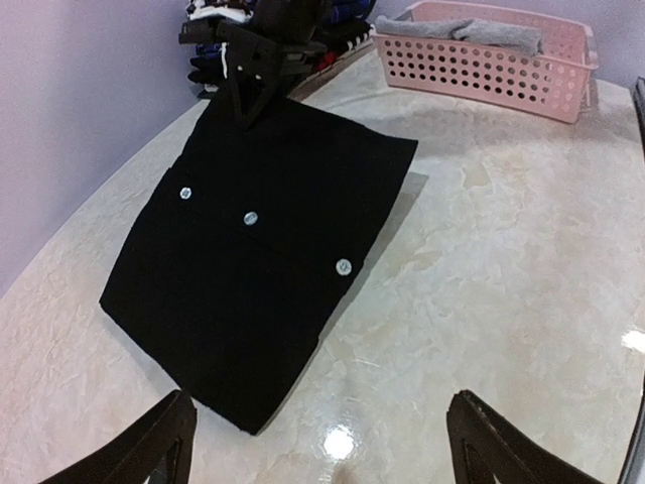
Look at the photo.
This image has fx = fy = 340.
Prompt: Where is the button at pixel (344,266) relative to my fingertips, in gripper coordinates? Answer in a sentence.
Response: The fingertips will meet the button at pixel (344,266) after a gripper-frame move of 1.7 cm right, 4.0 cm down and 16.0 cm forward.

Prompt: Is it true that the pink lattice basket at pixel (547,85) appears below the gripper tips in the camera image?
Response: No.

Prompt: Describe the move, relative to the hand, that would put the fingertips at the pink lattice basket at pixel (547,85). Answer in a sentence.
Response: Go 26.0 cm right, 11.5 cm up and 29.3 cm forward.

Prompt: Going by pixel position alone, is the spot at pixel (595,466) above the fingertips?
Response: No.

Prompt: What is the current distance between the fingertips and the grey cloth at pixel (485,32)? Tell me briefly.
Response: About 39.2 cm from the grey cloth at pixel (485,32).

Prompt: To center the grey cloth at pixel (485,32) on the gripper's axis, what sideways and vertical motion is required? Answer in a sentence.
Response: In the tool frame, pointing the fingers straight at the grey cloth at pixel (485,32) calls for a shift of 18.0 cm right and 16.4 cm up.

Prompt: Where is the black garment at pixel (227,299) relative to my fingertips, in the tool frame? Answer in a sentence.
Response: In the end effector's frame, the offset from the fingertips to the black garment at pixel (227,299) is 7.2 cm left, 6.3 cm down and 14.8 cm forward.

